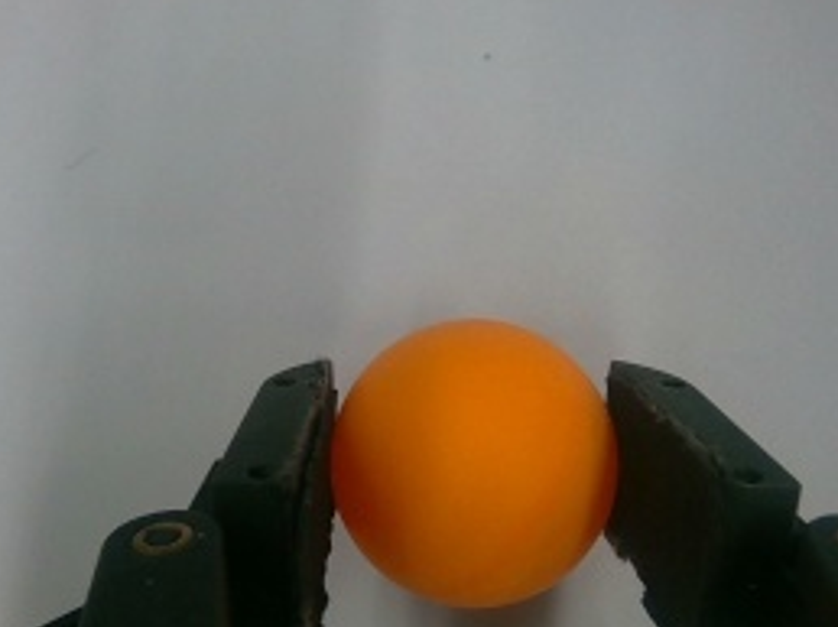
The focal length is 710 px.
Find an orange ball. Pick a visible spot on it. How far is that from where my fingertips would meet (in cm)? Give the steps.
Where the fingertips would meet: pixel (469, 420), depth ≈ 11.4 cm
Orange ball: pixel (472, 436), depth ≈ 7.4 cm
Ahead = object depth − fingertip depth = 7.4 − 11.4 = -4.0 cm
Right of the fingertips ≈ -0.3 cm
Down from the fingertips ≈ -0.1 cm
Straight-line distance = √(ahead² + right² + down²) = √((-4.0)² + (-0.3)² + (-0.1)²) = 4.0 cm
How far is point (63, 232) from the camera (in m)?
0.15
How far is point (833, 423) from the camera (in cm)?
12.6
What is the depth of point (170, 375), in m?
0.14
